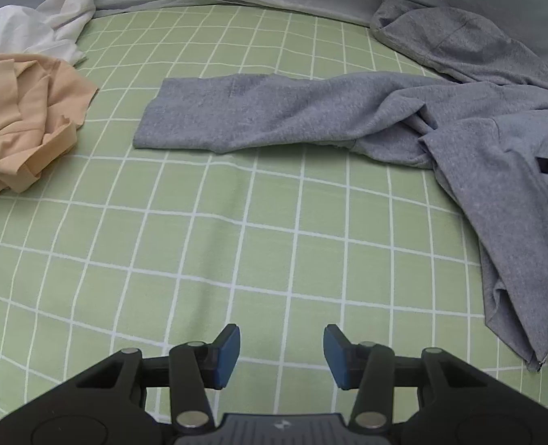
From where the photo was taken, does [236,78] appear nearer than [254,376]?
No

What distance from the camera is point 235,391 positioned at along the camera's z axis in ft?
0.553

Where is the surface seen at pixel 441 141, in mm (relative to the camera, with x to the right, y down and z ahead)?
(161, -84, 254)

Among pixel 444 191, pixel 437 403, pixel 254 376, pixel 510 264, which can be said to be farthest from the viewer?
pixel 444 191

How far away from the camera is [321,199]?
0.233m

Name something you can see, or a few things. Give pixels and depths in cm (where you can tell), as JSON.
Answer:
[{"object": "white garment", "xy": [31, 26]}, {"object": "peach garment", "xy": [13, 120]}, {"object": "green grid-checked sheet", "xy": [200, 249], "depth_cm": 20.6}]

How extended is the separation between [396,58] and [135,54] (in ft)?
1.111

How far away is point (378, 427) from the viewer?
0.166 ft

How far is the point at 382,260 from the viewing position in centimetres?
21.7

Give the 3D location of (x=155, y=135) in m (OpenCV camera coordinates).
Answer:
(-0.102, -0.078, 0.242)

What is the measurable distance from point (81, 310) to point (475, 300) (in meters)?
0.311

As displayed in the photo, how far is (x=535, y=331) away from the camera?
180 mm

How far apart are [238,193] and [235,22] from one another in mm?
284

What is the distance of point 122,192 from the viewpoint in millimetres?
222

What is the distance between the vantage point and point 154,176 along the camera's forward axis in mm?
230

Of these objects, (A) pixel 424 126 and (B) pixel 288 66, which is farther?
(B) pixel 288 66

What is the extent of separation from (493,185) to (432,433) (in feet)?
0.879

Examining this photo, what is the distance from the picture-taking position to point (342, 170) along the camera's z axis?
248 mm
